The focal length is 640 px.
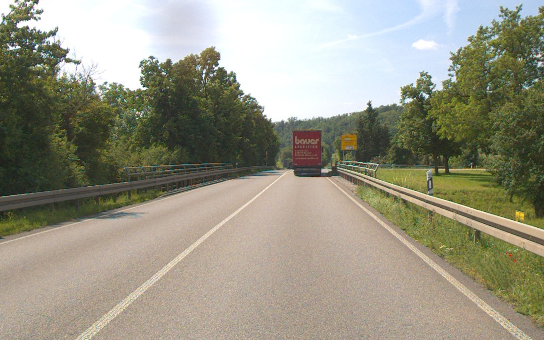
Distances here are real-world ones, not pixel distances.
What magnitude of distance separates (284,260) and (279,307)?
10.8 feet

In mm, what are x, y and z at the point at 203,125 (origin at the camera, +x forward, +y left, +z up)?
(58348, 6194, 3839)

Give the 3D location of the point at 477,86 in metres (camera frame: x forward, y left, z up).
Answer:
(58.79, -19.03, 7.38)

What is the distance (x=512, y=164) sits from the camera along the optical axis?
34672 millimetres

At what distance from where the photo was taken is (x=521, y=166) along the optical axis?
34178 millimetres

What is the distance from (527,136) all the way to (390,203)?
53.4 ft

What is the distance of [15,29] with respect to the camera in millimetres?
20843

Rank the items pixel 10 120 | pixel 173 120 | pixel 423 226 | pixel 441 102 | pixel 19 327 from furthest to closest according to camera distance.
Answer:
pixel 441 102 > pixel 173 120 > pixel 10 120 > pixel 423 226 > pixel 19 327

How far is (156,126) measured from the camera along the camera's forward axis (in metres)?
57.5

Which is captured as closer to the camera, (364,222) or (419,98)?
(364,222)

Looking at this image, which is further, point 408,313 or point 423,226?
point 423,226

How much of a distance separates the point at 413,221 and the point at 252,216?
4676 millimetres

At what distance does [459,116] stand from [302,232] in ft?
161

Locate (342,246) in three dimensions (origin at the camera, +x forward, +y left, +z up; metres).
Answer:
(11.49, -1.26, -1.29)

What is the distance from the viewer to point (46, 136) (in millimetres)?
22137

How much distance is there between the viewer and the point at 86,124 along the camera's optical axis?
29760 mm

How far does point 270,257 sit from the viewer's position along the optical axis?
1021 centimetres

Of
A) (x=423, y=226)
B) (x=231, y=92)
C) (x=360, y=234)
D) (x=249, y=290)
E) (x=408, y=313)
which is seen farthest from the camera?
(x=231, y=92)

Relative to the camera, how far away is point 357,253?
10472mm

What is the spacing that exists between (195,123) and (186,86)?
3350 millimetres

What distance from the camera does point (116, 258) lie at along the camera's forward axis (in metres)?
10.2

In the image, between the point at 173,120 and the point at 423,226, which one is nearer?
the point at 423,226

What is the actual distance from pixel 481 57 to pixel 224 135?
2637 cm
